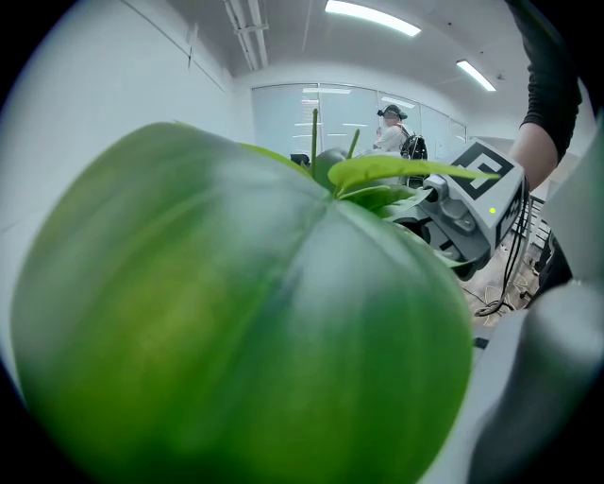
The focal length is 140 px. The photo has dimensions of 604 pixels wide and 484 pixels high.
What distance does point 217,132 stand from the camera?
117.9 cm

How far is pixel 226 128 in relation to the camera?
135.1 centimetres

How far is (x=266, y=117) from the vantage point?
6.029 ft

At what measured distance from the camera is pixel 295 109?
1789 mm

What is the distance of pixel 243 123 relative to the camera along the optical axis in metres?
1.667

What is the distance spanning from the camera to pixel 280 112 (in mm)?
1815

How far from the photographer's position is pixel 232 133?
1.559 meters
